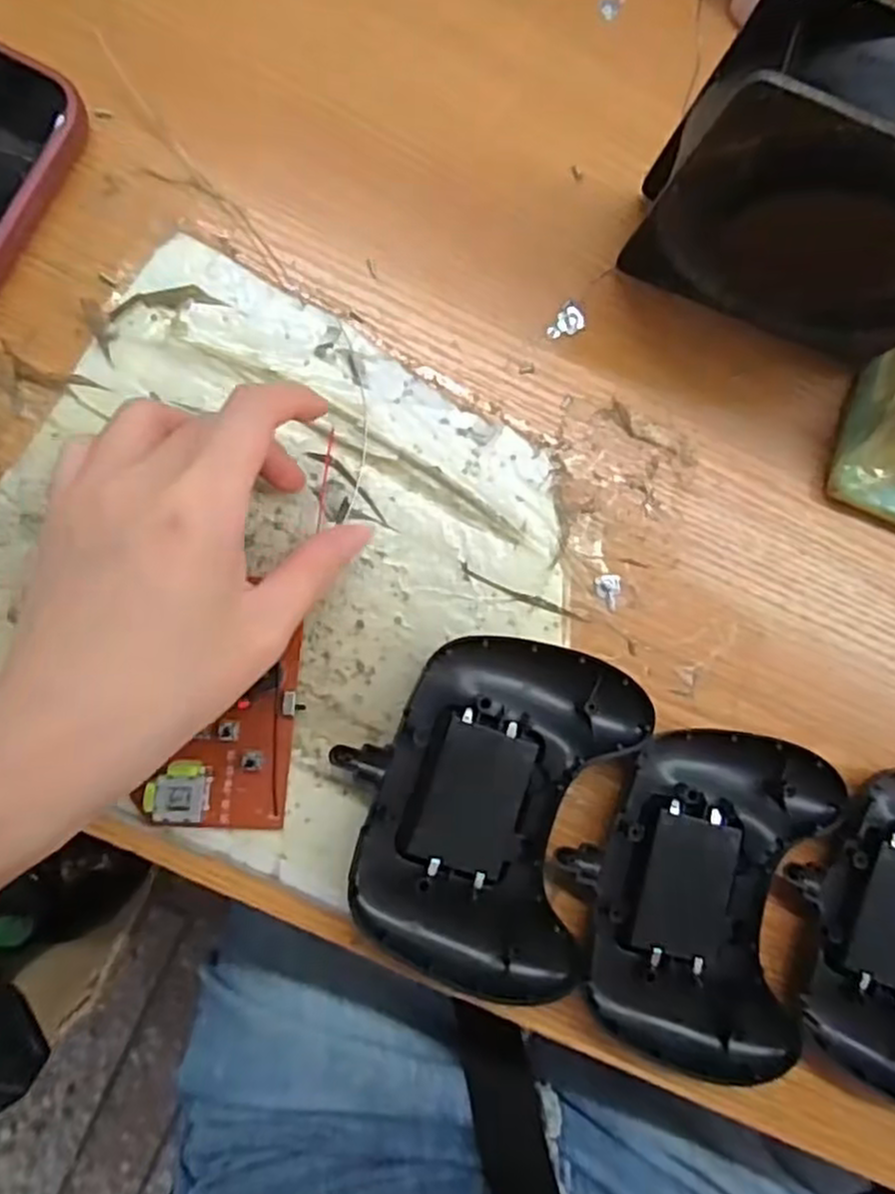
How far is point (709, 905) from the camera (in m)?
0.273
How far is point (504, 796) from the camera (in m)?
0.265
